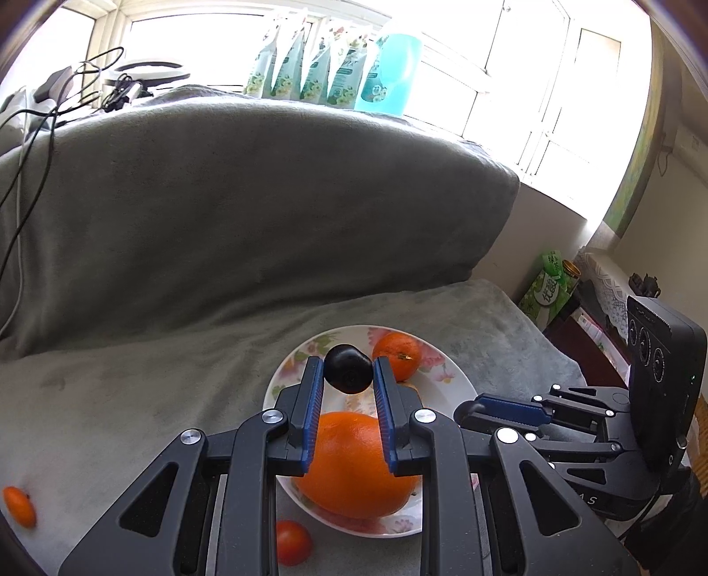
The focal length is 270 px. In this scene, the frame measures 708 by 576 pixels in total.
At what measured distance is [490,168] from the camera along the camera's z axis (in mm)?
298

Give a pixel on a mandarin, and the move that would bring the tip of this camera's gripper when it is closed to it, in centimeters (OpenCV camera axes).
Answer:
(396, 355), offset (3.8, 1.3, 7.8)

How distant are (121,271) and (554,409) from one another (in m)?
0.358

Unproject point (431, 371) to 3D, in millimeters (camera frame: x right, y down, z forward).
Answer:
(75, 70, 233)

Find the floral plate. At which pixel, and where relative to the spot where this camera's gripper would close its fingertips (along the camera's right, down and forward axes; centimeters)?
(454, 392), offset (9.4, 5.2, 8.8)

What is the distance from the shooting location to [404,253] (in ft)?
1.078

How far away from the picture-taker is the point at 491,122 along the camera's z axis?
113.0cm

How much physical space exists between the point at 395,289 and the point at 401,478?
0.266 meters

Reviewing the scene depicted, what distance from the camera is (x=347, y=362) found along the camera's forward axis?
0.383 ft

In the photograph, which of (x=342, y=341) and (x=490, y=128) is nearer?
(x=342, y=341)

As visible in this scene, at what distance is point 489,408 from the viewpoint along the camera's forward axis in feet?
0.531

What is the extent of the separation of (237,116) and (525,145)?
6.408 ft

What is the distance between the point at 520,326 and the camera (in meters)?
0.345

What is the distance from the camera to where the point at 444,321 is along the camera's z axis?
32.1 cm

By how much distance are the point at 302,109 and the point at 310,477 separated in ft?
0.820

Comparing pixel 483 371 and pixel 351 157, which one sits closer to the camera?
pixel 351 157

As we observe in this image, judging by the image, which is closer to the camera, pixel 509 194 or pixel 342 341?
pixel 342 341

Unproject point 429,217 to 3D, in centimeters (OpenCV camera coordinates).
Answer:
(9.7, -9.2, 30.7)

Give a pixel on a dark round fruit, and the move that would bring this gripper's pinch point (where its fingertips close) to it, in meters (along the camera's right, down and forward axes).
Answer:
[349,379], offset (0.001, 0.003, -0.013)

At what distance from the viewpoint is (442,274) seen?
39.2cm
